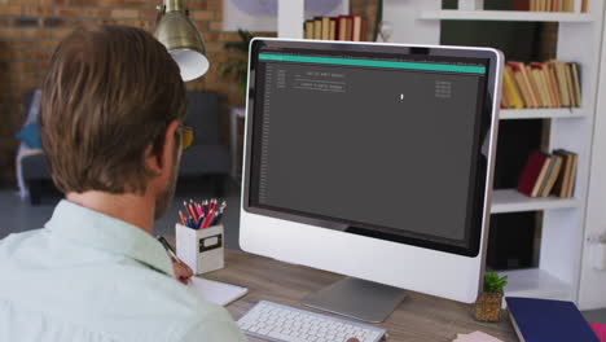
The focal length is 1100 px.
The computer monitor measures 0.5 meters across.
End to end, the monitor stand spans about 0.2 meters.
